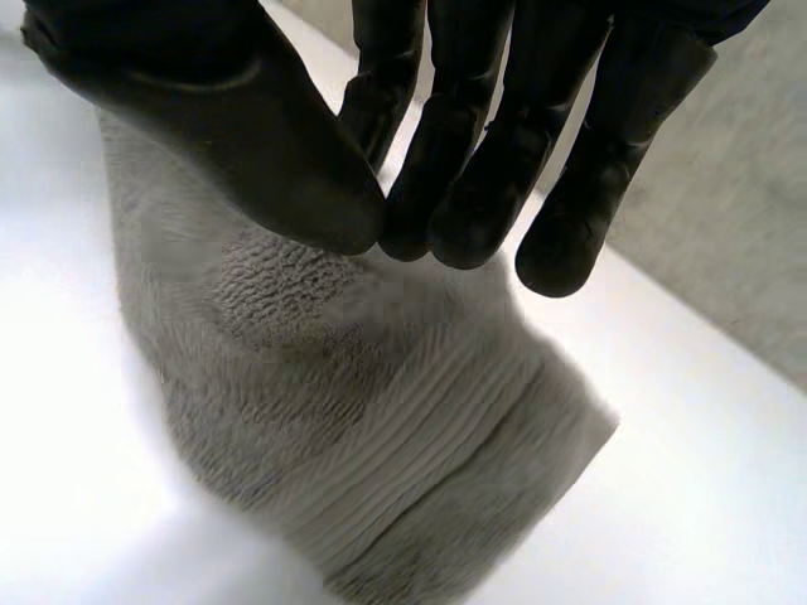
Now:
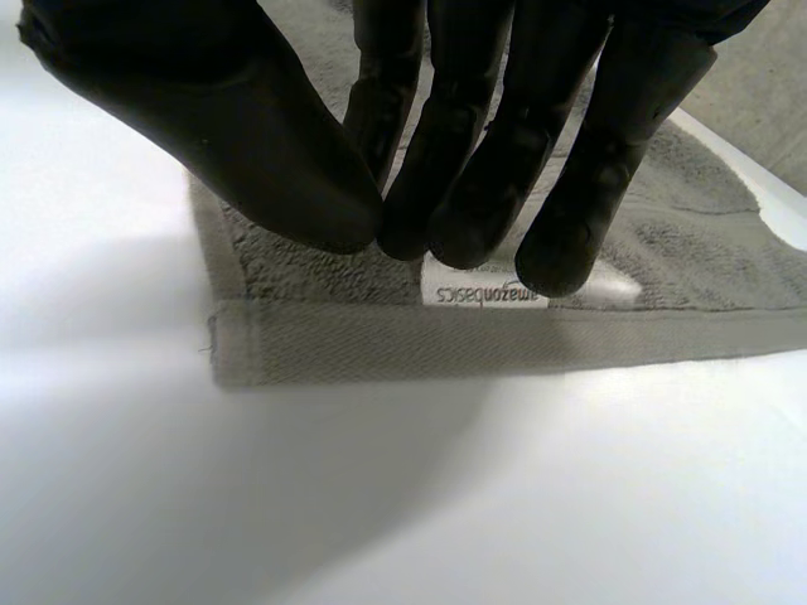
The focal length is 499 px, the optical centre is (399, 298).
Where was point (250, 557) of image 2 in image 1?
out of view
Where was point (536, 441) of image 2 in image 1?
out of view
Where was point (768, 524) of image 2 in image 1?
[178, 483]
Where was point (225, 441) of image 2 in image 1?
out of view
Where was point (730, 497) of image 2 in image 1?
[152, 471]
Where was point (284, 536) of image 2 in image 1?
out of view
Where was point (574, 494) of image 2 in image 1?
out of view
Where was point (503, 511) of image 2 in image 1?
out of view
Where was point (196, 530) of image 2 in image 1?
out of view
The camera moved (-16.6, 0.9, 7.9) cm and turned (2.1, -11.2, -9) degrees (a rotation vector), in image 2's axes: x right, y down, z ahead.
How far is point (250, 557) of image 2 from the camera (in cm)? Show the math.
Same point in image 1: out of view, so can't triangulate
Depth ≈ 8.8 cm
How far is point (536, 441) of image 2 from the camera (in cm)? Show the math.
Same point in image 1: out of view, so can't triangulate
Depth ≈ 12.7 cm
